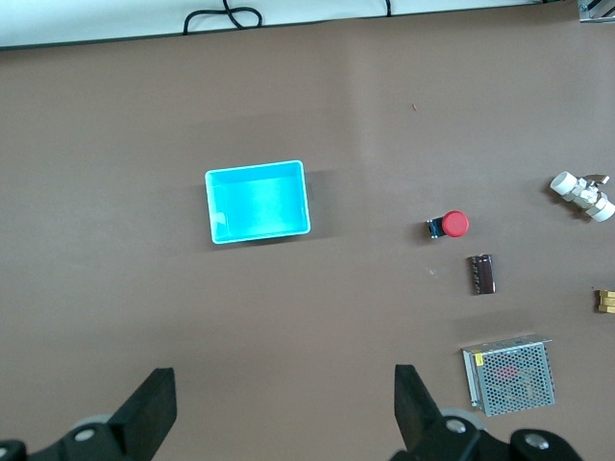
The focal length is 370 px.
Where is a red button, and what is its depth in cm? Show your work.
Pixel: (455, 223)
Endpoints: (442, 223), (468, 223)
Apparent size = 468 - 442 = 26 px
Real size ~ 3.8 cm
Distance = focal length * real size / apparent size = 370 * 3.8 / 26 = 54.1 cm
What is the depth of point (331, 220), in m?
0.614
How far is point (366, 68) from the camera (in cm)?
61.9
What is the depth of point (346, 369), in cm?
60.7
